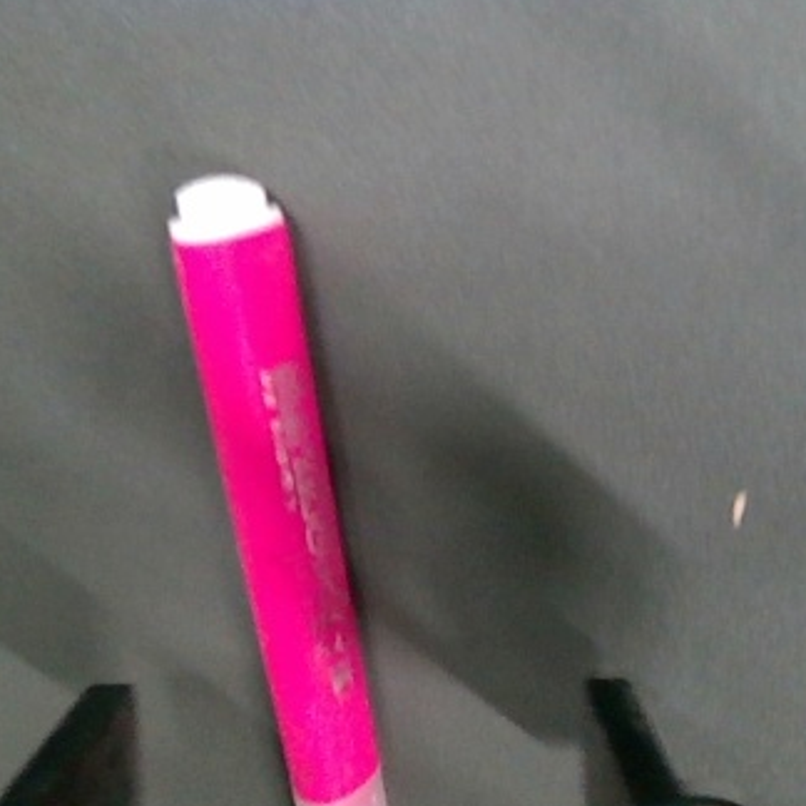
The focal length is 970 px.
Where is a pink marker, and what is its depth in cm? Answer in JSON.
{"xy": [230, 235], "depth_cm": 12.2}
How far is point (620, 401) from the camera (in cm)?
13.6
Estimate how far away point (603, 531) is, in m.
0.14
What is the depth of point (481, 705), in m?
0.16
